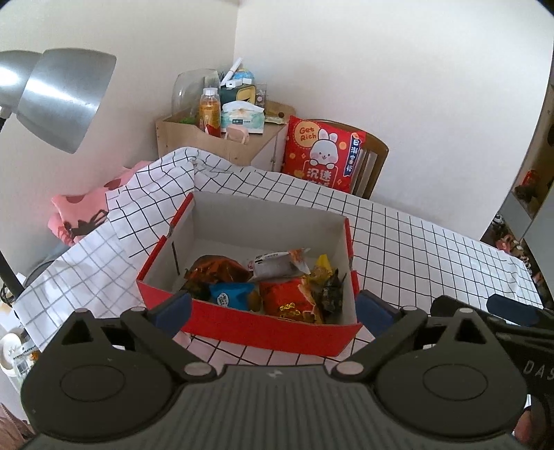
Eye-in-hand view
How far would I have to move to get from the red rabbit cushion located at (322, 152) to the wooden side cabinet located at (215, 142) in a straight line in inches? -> 21.4
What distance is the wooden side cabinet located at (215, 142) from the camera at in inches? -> 28.1
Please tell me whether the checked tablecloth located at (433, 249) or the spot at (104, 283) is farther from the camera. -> checked tablecloth located at (433, 249)
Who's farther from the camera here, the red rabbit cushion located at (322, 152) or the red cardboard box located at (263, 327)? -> red rabbit cushion
